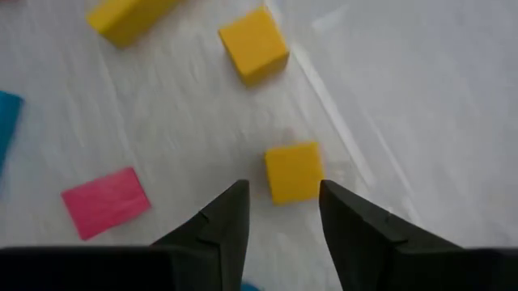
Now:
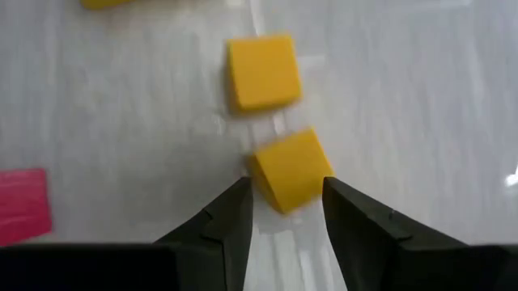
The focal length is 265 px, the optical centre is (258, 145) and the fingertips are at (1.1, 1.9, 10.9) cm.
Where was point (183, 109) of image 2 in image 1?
[208, 97]
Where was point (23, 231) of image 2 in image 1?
[134, 211]
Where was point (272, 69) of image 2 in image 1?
[257, 38]
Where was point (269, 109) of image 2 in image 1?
[268, 70]
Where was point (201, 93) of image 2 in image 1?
[217, 78]
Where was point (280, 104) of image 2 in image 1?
[276, 67]
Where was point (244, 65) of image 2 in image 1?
[235, 41]
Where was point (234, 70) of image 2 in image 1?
[229, 50]
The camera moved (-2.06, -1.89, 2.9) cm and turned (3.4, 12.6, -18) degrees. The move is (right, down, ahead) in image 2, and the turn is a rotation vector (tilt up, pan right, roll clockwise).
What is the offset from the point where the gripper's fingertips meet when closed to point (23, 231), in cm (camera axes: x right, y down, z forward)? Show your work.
In image 1: (134, 211)
Lens distortion: small
With the camera's turn undone = (134, 211) rotated by (-3.4, -12.6, 18) degrees = (31, 180)
Disparity in y = 180 - 231 = -51 px
Pixels from centre = 180 - 145 = 35 px
Depth = (focal length · move down - pixels from centre · move ahead) / disparity = (265 · (-1.89) - 35 · 2.9) / (-51) = (-500.85 - 101.5) / (-51) = -602.35 / (-51) = 11.8 cm
Right of the camera ≈ -10.6 cm
Down from the camera ≈ 3.9 cm
Offset = (right, down, depth) - fingertips = (-10.6, 3.9, 11.8) - (1.1, 1.9, 10.9) = (-11.7, 2.0, 0.9) cm
Would closing now pinch that exact spot? no
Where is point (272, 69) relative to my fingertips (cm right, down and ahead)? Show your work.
In image 1: (257, 38)
Lens distortion: small
With the camera's turn undone = (257, 38) rotated by (-3.4, -12.6, 18) degrees = (230, 50)
Disparity in x = 230 - 272 = -42 px
Pixels from centre = 230 - 258 = -28 px
Depth = (focal length · move right - pixels from centre · move ahead) / disparity = (265 · (-2.06) - (-28) · 2.9) / (-42) = (-545.9 - (-81.2)) / (-42) = -464.7 / (-42) = 11.1 cm
Right of the camera = (x - centre x) · depth / focal length = (272 - 258) · 11.1 / 265 = 0.6 cm
Down from the camera = (y - centre y) · depth / focal length = (69 - 145) · 11.1 / 265 = -3.2 cm
Offset = (right, down, depth) - fingertips = (0.6, -3.2, 11.1) - (1.1, 1.9, 10.9) = (-0.5, -5.1, 0.2) cm
Would closing now pinch that exact spot? no
